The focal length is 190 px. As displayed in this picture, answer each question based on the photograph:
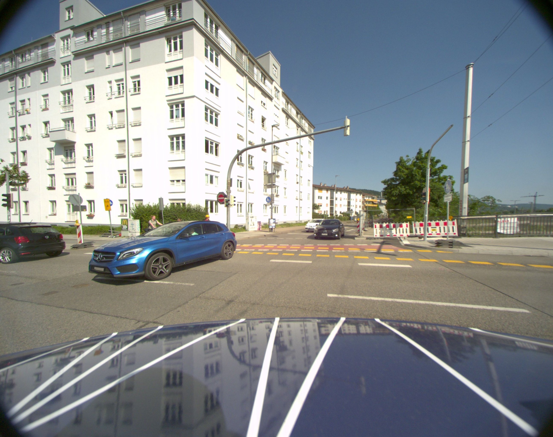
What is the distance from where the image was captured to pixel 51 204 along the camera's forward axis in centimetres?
2128

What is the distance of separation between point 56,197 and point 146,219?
1490 centimetres

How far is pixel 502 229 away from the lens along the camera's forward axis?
11523 millimetres

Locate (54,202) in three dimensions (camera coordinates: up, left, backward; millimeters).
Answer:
(1986, 24333, -21200)

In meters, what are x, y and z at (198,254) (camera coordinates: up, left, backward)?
(-1.05, 2.44, -6.03)

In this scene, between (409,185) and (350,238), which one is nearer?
(350,238)

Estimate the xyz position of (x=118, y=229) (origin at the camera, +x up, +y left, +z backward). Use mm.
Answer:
(-786, 13949, -17057)

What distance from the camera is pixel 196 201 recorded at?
16738 mm

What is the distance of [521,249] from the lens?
8.63 m

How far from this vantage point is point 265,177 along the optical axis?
760 inches

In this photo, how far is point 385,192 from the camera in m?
29.4

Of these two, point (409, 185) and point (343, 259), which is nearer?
point (343, 259)

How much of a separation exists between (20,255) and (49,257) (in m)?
1.57

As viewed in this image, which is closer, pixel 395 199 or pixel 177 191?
pixel 177 191

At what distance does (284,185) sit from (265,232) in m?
12.1

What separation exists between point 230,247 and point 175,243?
2.28m

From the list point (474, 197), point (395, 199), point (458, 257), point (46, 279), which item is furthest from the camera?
point (395, 199)

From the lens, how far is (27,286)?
5105mm

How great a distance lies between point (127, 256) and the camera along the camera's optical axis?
4468 millimetres

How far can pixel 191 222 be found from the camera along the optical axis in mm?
15657

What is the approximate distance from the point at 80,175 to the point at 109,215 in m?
5.59

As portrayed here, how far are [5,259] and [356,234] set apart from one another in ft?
71.4

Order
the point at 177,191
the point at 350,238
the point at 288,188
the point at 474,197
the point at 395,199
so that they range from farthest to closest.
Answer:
the point at 288,188
the point at 395,199
the point at 474,197
the point at 177,191
the point at 350,238
